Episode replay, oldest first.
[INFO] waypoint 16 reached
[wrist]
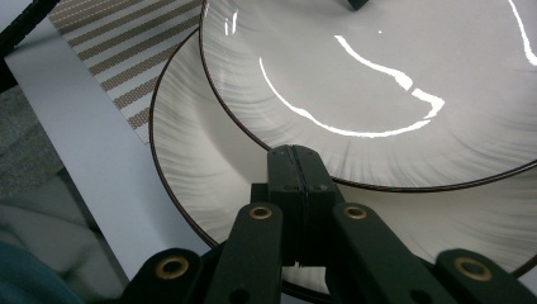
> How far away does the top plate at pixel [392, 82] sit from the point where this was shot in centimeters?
15.2 centimeters
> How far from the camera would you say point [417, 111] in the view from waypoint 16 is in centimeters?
15.0 centimeters
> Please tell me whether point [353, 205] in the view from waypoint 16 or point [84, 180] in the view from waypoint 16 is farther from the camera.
Point [84, 180] in the view from waypoint 16
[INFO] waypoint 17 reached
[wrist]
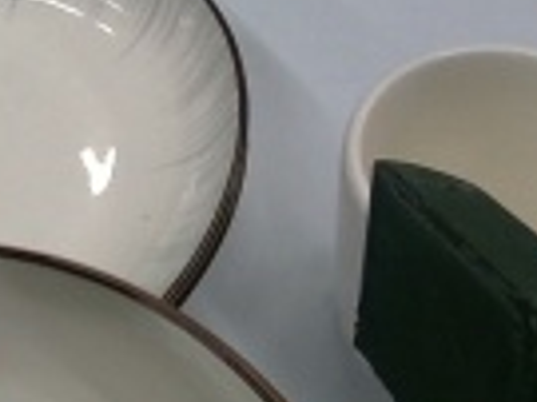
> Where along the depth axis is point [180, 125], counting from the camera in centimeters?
24.8 centimeters
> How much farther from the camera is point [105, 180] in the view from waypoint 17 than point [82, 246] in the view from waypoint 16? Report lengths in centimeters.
7.4 centimeters
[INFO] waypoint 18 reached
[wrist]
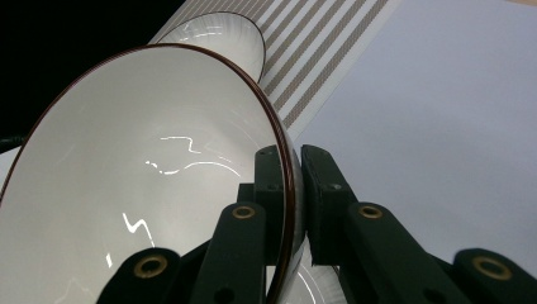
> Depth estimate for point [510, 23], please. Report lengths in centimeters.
24.8 centimeters
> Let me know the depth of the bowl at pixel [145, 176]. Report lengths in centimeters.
17.9 centimeters
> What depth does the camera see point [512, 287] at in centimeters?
4.9 centimeters
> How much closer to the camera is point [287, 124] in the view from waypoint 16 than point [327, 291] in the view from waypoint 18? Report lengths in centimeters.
4.7 centimeters
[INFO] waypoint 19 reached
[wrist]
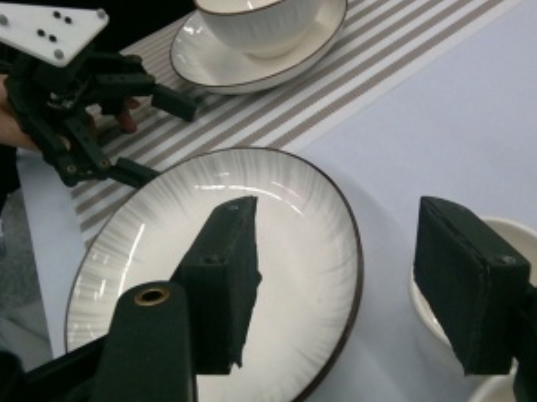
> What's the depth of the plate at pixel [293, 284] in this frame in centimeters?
23.6 centimeters
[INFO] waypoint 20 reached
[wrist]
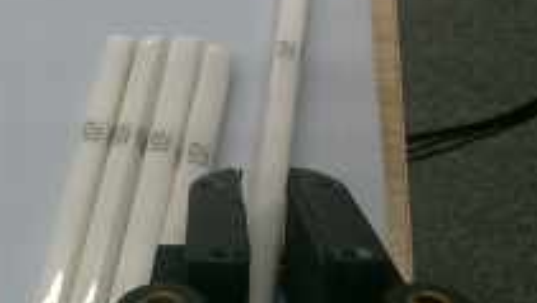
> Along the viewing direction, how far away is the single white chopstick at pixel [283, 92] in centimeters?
13.5 centimeters
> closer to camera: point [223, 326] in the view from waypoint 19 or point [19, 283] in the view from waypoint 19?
Point [223, 326] in the view from waypoint 19
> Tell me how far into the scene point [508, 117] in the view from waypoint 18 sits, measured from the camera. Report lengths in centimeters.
22.1 centimeters
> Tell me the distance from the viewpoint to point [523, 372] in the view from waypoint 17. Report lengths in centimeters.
7.4 centimeters
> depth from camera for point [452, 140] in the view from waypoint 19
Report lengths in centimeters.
27.4 centimeters
